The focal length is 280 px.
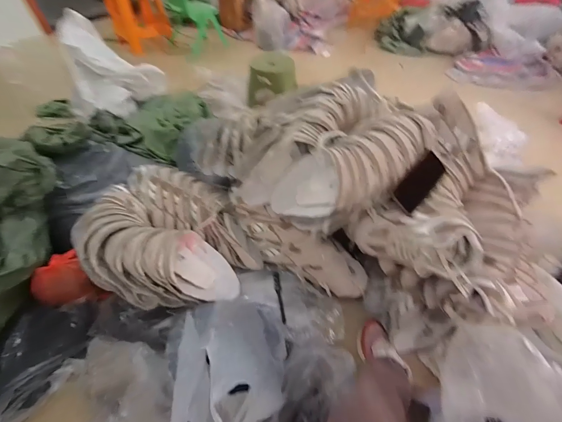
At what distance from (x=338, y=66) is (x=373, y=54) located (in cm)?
27.0

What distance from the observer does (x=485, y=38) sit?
2106mm

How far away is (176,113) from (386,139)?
1190mm

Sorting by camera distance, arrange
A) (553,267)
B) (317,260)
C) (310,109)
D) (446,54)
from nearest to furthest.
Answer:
(310,109), (317,260), (553,267), (446,54)

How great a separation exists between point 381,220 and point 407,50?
6.848 ft

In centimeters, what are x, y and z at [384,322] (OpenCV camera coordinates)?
(29.9, 32.0, 79.7)

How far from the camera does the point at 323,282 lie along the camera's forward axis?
79.4 centimetres

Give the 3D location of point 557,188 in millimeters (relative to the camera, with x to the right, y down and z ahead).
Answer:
(1758, -144, 1758)

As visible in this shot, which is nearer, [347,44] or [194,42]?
[347,44]

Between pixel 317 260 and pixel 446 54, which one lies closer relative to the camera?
pixel 317 260

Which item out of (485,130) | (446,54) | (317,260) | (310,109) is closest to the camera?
(310,109)

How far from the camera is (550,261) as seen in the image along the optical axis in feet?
3.413

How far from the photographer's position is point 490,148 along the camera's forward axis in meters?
1.246

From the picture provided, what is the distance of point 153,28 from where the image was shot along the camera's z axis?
7.396 ft

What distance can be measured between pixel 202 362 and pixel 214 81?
5.906ft

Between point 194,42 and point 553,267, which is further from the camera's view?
point 194,42

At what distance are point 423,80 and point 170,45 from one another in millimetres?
2016

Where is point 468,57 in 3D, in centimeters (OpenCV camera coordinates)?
(140.9, -114.7, 207.8)

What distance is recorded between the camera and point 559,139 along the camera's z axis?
166.2 cm

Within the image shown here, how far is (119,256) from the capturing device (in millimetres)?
667

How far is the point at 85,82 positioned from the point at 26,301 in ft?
3.723

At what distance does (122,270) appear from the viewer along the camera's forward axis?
0.668 metres

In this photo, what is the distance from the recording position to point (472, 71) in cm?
210.9
